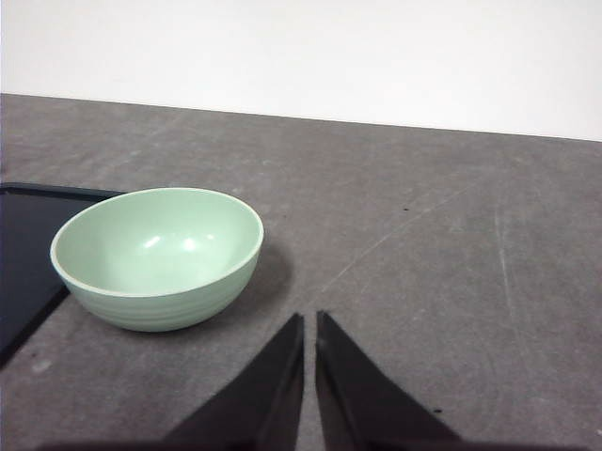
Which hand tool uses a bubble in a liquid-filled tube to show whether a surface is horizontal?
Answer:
A spirit level
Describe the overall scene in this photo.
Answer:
A shiny, pale green bowl sits on the left side of a worn, grey-brown surface with scratches and dark specks. A flat, dark object is partly visible at the left edge, and a plain white background runs across the top. Two dark, blurry gripper fingers point into the view from the bottom centre.
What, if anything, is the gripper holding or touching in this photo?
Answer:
Nothing
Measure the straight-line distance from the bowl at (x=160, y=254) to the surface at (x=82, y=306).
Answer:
Roughly 7.1 cm in a straight line.
